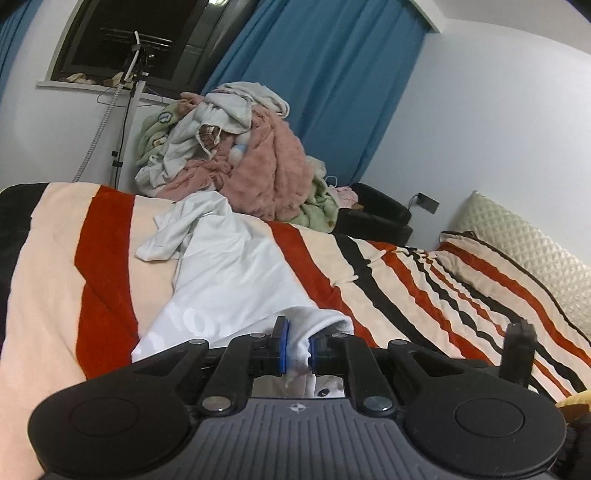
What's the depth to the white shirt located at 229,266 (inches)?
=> Approximately 16.8 inches.
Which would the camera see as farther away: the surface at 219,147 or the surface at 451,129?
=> That's the surface at 451,129.
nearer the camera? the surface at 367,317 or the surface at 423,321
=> Should be the surface at 367,317.
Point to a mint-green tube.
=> This photo doesn't show any mint-green tube.
